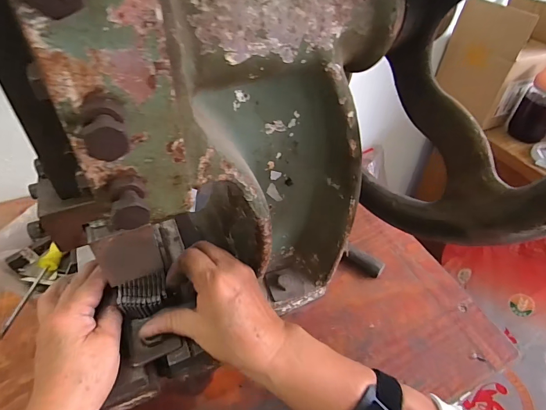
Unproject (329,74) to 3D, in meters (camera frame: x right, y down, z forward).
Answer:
(0.042, -0.097, 0.252)

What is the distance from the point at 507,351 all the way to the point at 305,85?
1.236 ft

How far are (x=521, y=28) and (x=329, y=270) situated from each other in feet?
1.856

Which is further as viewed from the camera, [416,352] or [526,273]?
[526,273]

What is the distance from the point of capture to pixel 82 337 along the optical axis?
258mm

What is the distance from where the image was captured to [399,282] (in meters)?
0.464

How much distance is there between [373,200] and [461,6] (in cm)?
55.1

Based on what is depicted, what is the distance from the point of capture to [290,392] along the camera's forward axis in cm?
26.1

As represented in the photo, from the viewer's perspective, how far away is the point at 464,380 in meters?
0.385

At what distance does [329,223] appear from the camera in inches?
15.62

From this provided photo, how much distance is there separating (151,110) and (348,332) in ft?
1.140

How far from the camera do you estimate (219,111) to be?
0.269 meters

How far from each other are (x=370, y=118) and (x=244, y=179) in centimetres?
65.6

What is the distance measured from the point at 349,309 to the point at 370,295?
0.117 ft

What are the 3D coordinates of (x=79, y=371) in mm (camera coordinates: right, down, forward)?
(-133, 115, 247)

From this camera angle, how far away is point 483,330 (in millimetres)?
416

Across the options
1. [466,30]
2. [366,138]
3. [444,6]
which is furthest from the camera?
[366,138]

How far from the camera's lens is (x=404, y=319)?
1.403 ft

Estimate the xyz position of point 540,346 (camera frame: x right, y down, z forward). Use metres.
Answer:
(0.516, 0.270, 0.674)

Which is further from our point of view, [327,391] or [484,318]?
[484,318]

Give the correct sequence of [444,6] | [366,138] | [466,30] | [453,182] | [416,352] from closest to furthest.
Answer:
[444,6] < [453,182] < [416,352] < [466,30] < [366,138]

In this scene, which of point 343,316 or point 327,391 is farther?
point 343,316

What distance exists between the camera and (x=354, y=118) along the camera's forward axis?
0.943 ft
